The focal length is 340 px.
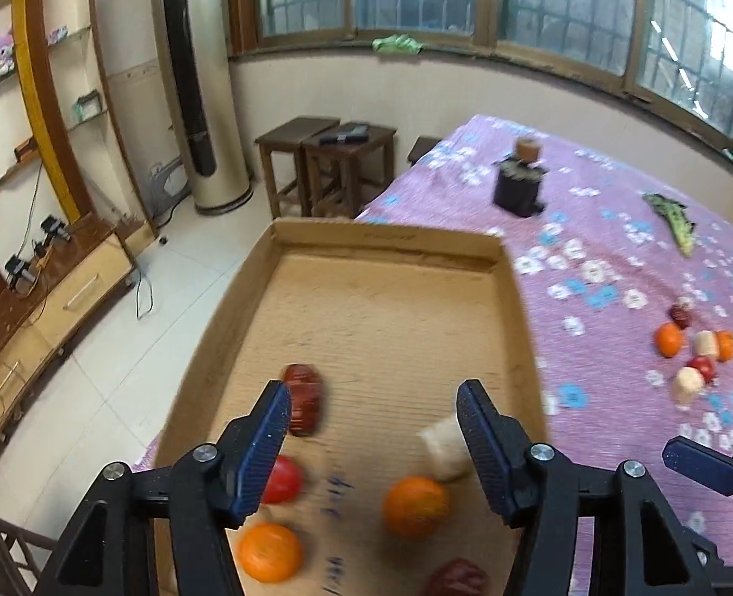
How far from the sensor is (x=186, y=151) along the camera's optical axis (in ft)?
4.913

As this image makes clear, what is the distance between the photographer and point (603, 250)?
317 mm

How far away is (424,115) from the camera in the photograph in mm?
1282

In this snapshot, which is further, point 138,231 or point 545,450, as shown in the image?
point 138,231

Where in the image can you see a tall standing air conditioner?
[200, 106]

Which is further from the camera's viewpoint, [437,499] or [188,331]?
[188,331]

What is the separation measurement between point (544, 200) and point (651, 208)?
0.261m

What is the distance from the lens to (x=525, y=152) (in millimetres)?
330

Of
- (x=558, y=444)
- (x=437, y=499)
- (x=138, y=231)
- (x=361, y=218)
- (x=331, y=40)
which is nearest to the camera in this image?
(x=437, y=499)

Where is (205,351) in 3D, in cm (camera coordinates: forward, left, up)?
(19.4, 10.2, -3.4)

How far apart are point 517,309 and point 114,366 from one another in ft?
4.777

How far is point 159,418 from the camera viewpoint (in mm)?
944

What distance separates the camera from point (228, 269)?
1452 mm

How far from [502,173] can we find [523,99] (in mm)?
1035

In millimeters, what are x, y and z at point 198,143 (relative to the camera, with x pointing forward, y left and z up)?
(1447, 870, 797)

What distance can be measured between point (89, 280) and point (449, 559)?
1.608 metres

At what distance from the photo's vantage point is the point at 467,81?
1.095 metres

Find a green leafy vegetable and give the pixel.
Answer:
(673, 223)

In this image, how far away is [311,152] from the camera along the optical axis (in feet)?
4.133

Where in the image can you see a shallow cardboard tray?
(390, 234)

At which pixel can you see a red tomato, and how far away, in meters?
[284, 480], 0.149 meters
